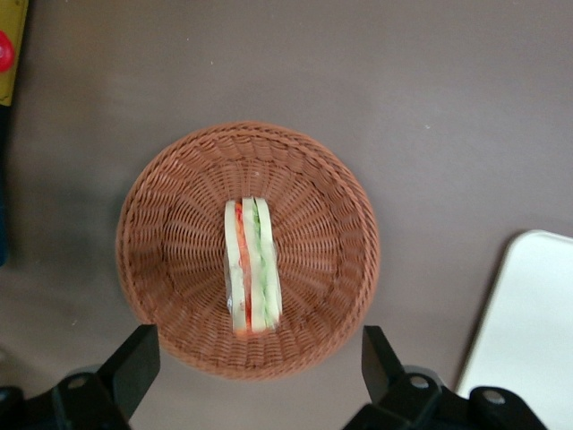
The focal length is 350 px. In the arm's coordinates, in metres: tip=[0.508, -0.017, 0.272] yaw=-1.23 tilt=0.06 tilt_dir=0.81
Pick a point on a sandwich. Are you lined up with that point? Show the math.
Sandwich: at (251, 266)
Where the gripper would land: (283, 239)
Offset right in the image ≈ -0.029 m
Offset up in the image ≈ -0.014 m
Image right, in the arm's axes = (cos(yaw), sin(yaw)) = (cos(-1.23), sin(-1.23)) = (0.334, -0.942)
Image up, in the arm's axes = (-sin(yaw), cos(yaw)) = (0.942, 0.334)
Move = offset right × image right + offset up × image up = -0.029 × (0.334, -0.942) + (-0.014) × (0.942, 0.334) = (-0.023, 0.023) m
Goal = tip + move = (0.508, -0.017) + (-0.023, 0.023) = (0.485, 0.006) m
Distance to move = √((-0.023)² + 0.023²) = 0.033 m
Lined up (within 0.02 m)? 0.033 ≥ 0.02, so no
